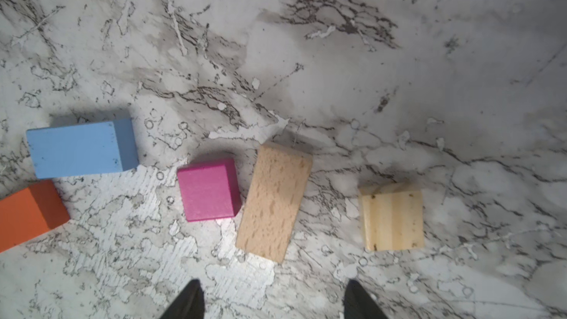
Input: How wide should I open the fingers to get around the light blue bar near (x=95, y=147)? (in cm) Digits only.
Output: 2.8
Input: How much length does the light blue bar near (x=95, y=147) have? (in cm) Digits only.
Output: 6.3
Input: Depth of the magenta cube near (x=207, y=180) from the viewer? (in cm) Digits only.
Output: 14.4
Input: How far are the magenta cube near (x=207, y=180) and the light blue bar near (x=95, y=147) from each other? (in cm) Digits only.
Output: 7.0
